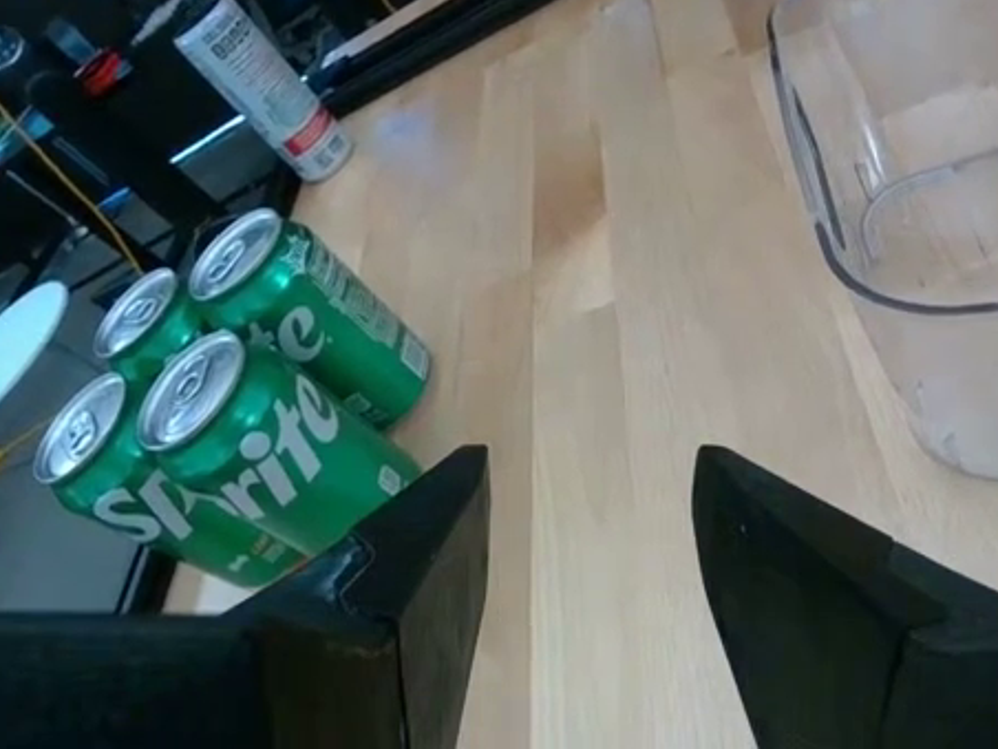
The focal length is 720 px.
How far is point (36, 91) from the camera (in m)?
1.948
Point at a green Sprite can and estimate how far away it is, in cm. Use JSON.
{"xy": [100, 476], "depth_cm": 29.8}
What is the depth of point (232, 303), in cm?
31.7
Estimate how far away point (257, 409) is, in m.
0.272
